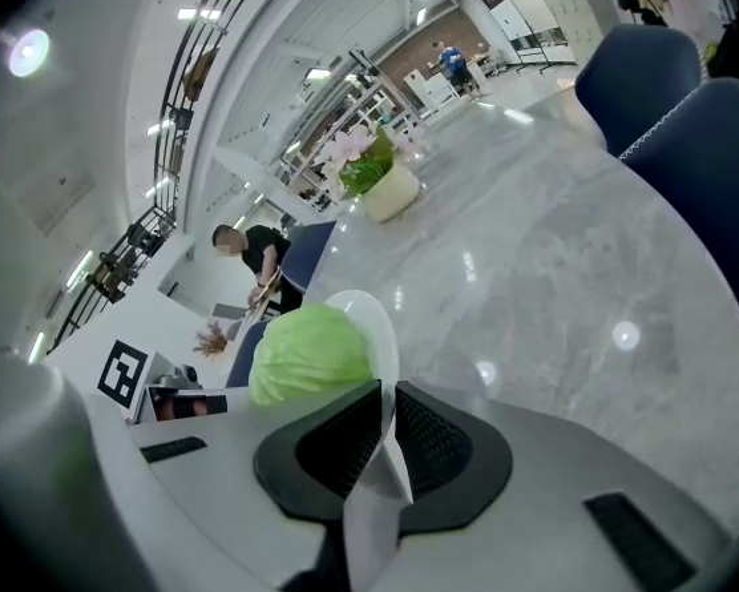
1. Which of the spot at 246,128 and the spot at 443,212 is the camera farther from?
the spot at 246,128
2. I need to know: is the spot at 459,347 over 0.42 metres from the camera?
nope
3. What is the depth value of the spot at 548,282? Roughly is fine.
0.13 metres
